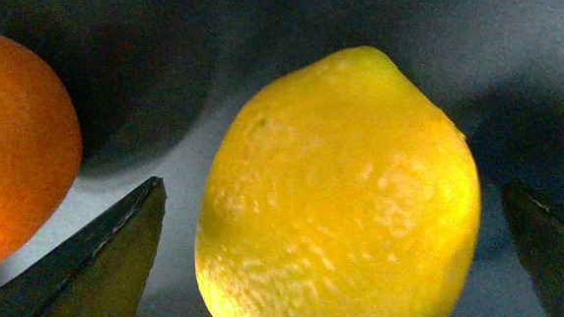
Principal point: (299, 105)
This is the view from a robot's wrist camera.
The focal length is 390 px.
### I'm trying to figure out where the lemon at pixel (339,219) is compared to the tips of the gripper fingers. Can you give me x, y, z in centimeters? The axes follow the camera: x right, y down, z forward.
0.0, -0.1, -2.6

